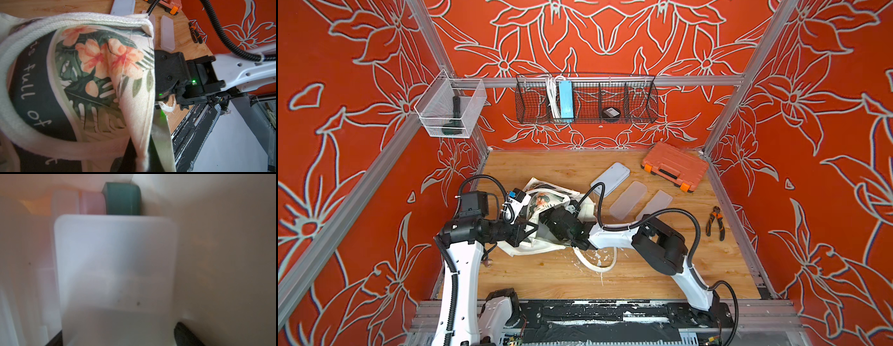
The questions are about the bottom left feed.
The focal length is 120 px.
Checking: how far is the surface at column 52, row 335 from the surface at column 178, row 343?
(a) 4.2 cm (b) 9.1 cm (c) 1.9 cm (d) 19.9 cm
(d)
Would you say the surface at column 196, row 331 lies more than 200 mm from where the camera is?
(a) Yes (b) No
(b)
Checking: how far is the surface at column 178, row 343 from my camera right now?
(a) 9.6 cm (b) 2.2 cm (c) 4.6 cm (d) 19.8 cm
(a)
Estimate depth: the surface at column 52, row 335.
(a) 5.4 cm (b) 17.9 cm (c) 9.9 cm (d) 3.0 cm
(b)
